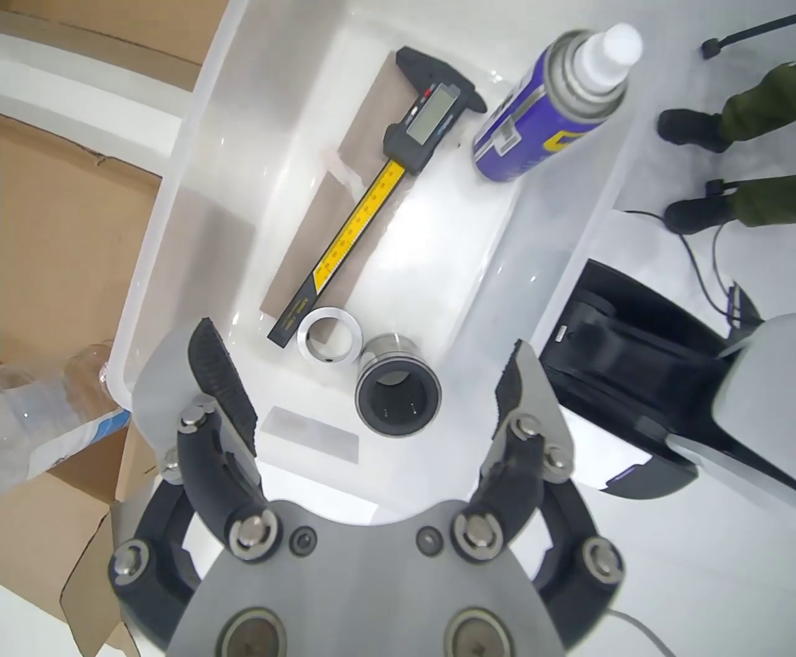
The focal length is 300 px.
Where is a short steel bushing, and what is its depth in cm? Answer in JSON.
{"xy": [398, 392], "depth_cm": 19.7}
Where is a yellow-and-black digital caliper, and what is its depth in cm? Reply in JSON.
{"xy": [372, 205], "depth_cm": 21.5}
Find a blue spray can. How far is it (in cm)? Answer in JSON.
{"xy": [547, 112], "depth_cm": 13.3}
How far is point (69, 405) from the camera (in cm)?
15.9
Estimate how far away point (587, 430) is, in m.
0.651
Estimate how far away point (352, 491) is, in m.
0.160
